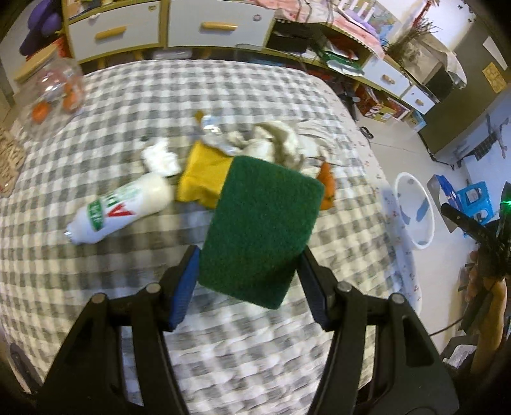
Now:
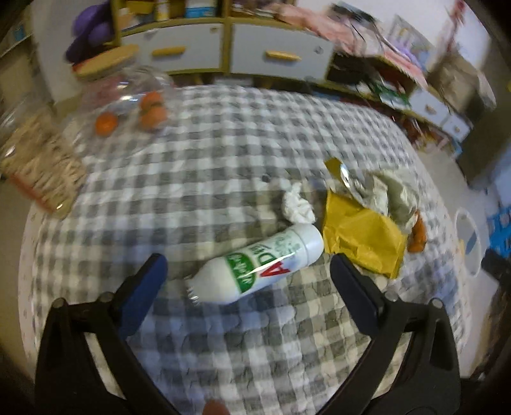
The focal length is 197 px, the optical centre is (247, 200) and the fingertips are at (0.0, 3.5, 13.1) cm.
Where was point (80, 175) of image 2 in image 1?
[20, 157]
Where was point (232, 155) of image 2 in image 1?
[123, 123]
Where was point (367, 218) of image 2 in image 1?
[228, 165]
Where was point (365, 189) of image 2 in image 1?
[245, 140]
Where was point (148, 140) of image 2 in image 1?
[68, 120]
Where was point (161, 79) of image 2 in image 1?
[69, 71]
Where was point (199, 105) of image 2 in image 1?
[112, 82]
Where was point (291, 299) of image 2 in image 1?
[150, 244]
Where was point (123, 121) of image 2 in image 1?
[55, 106]
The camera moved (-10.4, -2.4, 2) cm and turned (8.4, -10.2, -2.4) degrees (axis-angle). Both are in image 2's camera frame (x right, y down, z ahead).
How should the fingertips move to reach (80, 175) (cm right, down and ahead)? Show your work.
Match in image 1: (20, 157)
Lens distortion: too large to triangulate
Depth ≈ 18.5 cm
Right of the camera ≈ -21.5 cm
Down from the camera ≈ -3.3 cm
From the fingertips = (right, down, depth) - fingertips = (-21.5, -3.3, 18.5) - (0.0, 3.5, 13.1) = (-21.5, -6.8, 5.4) cm
Would the fingertips close on that exact spot? no
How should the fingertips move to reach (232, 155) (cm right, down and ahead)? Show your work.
Match in image 1: (123, 123)
Lens distortion: too large to triangulate
Depth ≈ 23.0 cm
Right of the camera ≈ -1.7 cm
Down from the camera ≈ -5.4 cm
From the fingertips = (right, down, depth) - fingertips = (-1.7, -5.4, 23.0) - (0.0, 3.5, 13.1) = (-1.7, -8.9, 9.9) cm
Would the fingertips close on that exact spot? no
